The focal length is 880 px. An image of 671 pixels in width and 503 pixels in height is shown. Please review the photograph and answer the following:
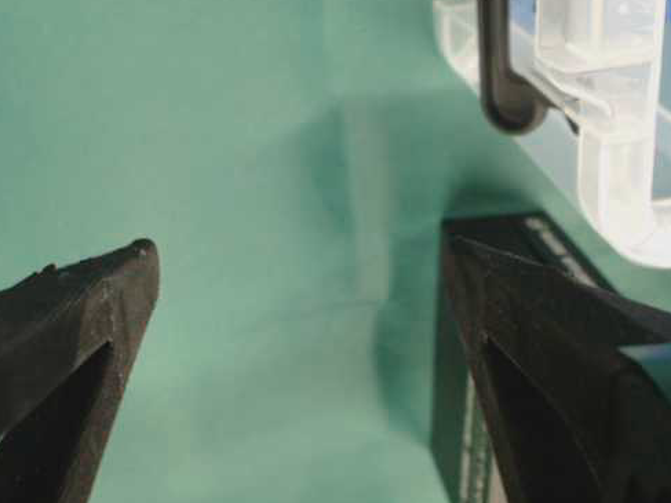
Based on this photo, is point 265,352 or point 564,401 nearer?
point 564,401

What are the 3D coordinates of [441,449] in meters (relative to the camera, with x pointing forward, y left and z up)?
(0.452, -0.054, -0.101)

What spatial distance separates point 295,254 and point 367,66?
0.302 ft

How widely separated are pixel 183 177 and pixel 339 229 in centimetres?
7.5

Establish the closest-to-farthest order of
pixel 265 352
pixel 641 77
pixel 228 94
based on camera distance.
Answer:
pixel 641 77 → pixel 228 94 → pixel 265 352

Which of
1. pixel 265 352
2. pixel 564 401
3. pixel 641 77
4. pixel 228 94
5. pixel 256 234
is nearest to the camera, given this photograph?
pixel 564 401

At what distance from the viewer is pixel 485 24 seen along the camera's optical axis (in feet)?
0.856

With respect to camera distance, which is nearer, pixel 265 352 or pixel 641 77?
pixel 641 77

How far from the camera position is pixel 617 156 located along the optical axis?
0.222 metres

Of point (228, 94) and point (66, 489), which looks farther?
point (228, 94)

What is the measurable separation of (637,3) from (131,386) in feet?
0.992

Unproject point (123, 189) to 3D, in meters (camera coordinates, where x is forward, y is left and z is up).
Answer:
(0.370, 0.091, 0.026)

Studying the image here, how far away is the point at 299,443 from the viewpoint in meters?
0.459

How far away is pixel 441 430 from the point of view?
0.449 metres

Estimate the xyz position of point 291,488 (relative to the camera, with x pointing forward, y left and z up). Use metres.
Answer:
(0.474, 0.024, -0.127)

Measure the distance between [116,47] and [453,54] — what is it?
0.133m

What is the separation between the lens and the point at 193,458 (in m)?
0.452

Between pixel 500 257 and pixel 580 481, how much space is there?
40 millimetres

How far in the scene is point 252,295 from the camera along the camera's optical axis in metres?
0.409

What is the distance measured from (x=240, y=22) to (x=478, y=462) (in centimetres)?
21.4

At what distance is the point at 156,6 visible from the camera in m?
0.335

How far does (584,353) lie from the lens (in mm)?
104

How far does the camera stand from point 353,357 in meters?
0.437
